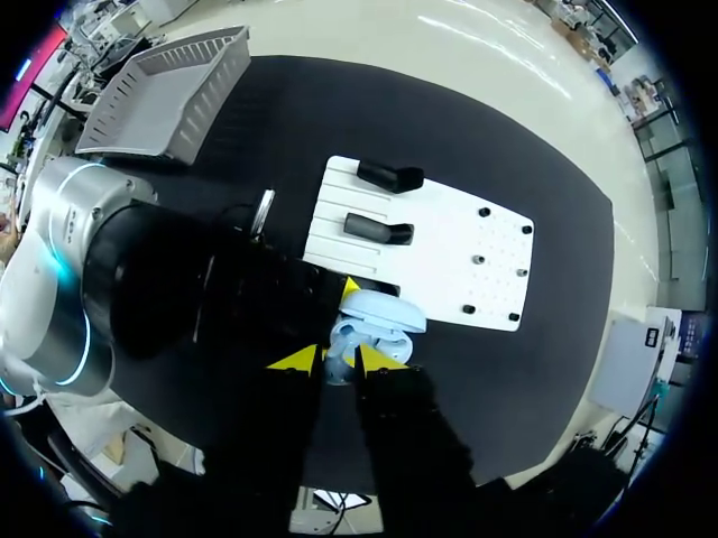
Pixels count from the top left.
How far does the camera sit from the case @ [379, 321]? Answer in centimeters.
The depth is 12.3 centimeters.
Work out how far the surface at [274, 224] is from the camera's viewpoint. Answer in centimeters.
Approximately 25.6 centimeters.
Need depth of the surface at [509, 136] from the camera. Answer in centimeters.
Close to 27.3 centimeters.
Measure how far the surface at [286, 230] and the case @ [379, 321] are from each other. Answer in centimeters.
That's roughly 17.1 centimeters.
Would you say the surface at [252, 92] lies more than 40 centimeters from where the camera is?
nope
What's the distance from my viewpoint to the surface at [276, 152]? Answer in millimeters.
Looks like 260 millimeters.
